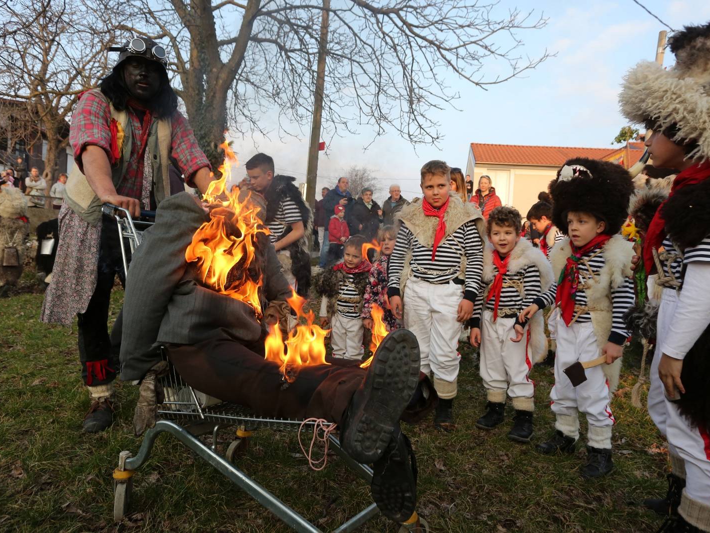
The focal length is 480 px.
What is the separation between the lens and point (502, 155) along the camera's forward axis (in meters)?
40.0

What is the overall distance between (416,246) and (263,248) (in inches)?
74.6

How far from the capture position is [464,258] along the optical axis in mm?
4240

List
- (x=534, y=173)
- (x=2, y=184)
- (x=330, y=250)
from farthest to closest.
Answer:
(x=534, y=173) → (x=2, y=184) → (x=330, y=250)

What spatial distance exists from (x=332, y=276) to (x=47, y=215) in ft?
33.2

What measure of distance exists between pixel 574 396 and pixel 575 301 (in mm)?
712

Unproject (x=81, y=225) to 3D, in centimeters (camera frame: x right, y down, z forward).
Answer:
(-196, -29, 337)

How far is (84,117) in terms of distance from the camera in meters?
3.05

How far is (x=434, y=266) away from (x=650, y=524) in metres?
2.31

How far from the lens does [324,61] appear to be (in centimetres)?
919

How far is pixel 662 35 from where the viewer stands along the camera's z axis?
1430 centimetres

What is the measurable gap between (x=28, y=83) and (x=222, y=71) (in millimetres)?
4081

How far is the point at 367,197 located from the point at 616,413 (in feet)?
26.1

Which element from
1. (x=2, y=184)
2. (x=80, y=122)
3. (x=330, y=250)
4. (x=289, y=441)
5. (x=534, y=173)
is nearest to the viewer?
(x=80, y=122)

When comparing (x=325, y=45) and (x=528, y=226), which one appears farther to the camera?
(x=528, y=226)

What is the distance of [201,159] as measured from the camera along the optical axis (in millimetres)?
3516

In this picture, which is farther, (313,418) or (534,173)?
(534,173)

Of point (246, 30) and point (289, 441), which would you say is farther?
point (246, 30)

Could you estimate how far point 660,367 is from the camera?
7.68ft

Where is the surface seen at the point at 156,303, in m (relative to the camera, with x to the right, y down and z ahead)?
(-0.94, 0.18, 2.24)

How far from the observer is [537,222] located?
7520 mm

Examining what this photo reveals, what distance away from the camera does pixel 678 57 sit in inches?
97.1

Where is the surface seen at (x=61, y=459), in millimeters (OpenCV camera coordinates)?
(-1914, 1257, 3070)
